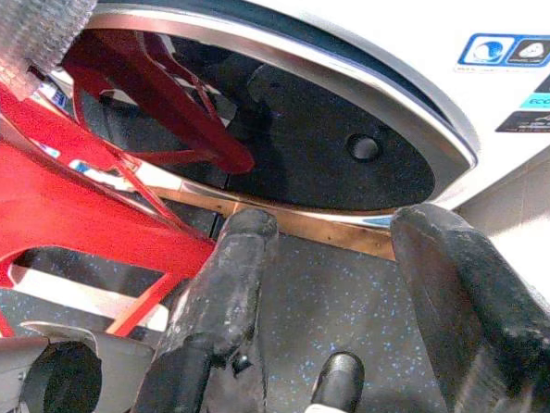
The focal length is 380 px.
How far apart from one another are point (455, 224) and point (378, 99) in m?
0.18

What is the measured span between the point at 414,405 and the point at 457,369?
0.65 meters

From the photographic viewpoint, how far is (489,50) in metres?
0.20

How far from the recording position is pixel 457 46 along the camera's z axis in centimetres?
20.2

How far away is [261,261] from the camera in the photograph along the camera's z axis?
72 mm

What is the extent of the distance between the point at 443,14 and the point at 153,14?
167mm

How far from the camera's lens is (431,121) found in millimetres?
255

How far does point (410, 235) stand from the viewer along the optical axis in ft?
0.30

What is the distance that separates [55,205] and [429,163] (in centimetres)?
35.3

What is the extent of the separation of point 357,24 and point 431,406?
622 millimetres

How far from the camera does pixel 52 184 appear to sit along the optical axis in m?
0.36

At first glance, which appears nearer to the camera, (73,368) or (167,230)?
(73,368)

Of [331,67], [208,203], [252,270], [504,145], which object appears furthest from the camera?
[208,203]

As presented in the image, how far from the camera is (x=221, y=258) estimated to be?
72mm

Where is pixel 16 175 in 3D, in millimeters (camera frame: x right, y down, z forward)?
(-221, -26, 320)

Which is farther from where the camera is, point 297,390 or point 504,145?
point 297,390

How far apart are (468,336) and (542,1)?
18.2 cm

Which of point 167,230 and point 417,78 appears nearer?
point 417,78

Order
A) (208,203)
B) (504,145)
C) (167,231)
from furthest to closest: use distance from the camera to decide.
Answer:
1. (208,203)
2. (167,231)
3. (504,145)

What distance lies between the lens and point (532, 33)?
0.19m

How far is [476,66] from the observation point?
21.3 centimetres

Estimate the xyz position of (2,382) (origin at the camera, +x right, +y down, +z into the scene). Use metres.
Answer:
(-0.203, 0.131, 0.281)

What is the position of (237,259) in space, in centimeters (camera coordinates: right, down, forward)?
(-0.7, 1.0, 7.1)
